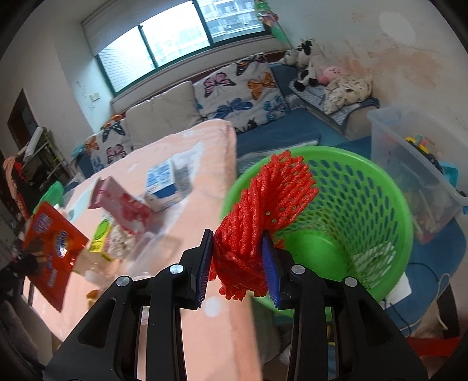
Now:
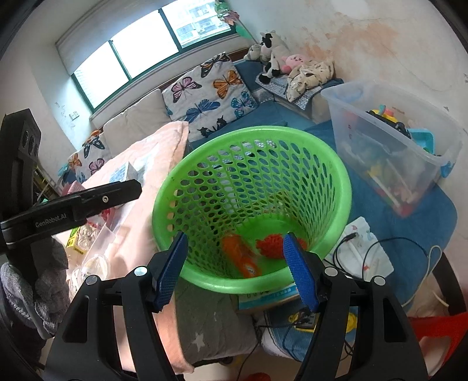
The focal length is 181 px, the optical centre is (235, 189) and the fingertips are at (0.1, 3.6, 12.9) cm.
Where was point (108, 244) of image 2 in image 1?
[148, 256]
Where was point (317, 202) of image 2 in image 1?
[368, 228]
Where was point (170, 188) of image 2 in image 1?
[236, 200]
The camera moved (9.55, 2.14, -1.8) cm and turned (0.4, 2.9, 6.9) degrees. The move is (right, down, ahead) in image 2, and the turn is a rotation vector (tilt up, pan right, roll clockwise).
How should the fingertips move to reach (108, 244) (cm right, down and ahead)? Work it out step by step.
Match in image 1: (148, 256)
Lens distortion: too large to triangulate
Estimated depth: about 25.7 cm
Right of the camera: about -22.8 cm
Down from the camera: about 10.0 cm
From the fingertips = (right, down, depth) - fingertips = (-22.8, 10.0, 25.7) - (0.1, 3.6, 12.9) = (-22.9, 6.4, 12.8) cm
Would the fingertips close on that exact spot? no
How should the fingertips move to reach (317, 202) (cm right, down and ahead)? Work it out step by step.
Match in image 1: (368, 228)
Lens distortion: too large to triangulate
Estimated depth: about 28.8 cm
Right of the camera: about 14.1 cm
Down from the camera: about 2.3 cm
From the fingertips = (right, down, depth) - fingertips = (14.1, 2.3, 28.8) - (0.1, 3.6, 12.9) = (14.0, -1.3, 15.9) cm
Would the fingertips close on that exact spot? no
